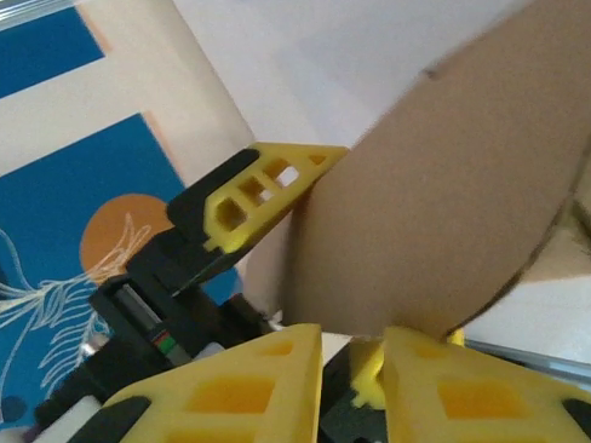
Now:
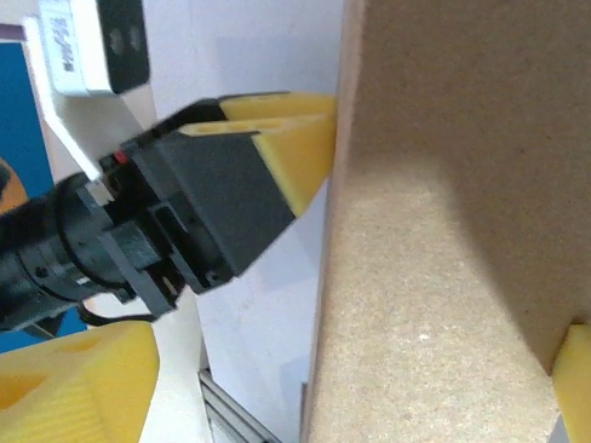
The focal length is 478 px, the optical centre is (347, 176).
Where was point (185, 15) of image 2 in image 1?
[242, 42]
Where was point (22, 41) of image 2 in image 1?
[139, 113]
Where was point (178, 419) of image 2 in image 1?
hidden
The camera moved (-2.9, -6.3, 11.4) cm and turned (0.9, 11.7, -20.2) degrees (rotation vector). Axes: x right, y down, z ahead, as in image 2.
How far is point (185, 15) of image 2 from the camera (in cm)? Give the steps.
Same point in image 1: (242, 42)
Lens distortion: small
With the camera's turn undone = (242, 42) rotated by (-0.9, -11.7, 20.2) degrees = (192, -5)
Shift in y = -5 - 15 = -20 px
Pixels from centre = -5 - 176 = -181 px
Depth = (focal length × move down - pixels from centre × move ahead) / shift = (478 × (-6.3) - (-181) × 11.4) / (-20) = (-3011.4 - (-2063.4)) / (-20) = -948 / (-20) = 47.4 cm
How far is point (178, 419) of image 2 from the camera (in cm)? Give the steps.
Same point in image 1: hidden, so can't triangulate
Depth ≈ 67.4 cm
